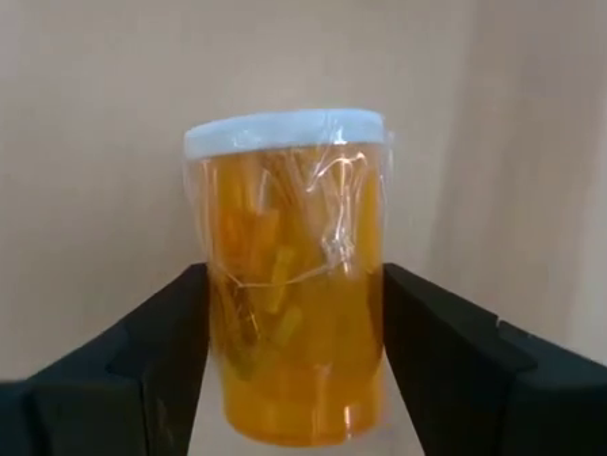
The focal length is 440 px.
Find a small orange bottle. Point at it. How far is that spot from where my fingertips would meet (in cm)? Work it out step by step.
Where the fingertips would meet: pixel (297, 285), depth ≈ 10.9 cm
Small orange bottle: pixel (286, 278), depth ≈ 8.7 cm
Ahead = object depth − fingertip depth = 8.7 − 10.9 = -2.2 cm
Right of the fingertips ≈ -0.4 cm
Down from the fingertips ≈ -0.5 cm
Total distance = √(ahead² + right² + down²) = √((-2.2)² + (-0.4)² + (-0.5)²) = 2.3 cm
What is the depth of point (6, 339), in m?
0.100
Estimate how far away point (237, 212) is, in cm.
8.8
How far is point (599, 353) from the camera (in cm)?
11.7
